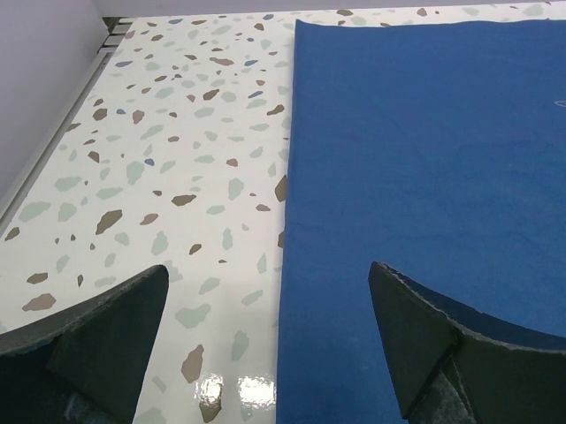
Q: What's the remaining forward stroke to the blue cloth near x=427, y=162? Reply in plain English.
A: The forward offset of the blue cloth near x=427, y=162 from the gripper's fingertips along the gripper's pointing direction is 5.1 in.
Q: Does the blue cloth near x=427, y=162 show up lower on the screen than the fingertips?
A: No.
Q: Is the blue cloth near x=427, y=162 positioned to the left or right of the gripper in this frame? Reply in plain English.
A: Relative to the end effector, the blue cloth near x=427, y=162 falls on the right.
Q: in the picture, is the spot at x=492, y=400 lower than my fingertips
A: Yes.
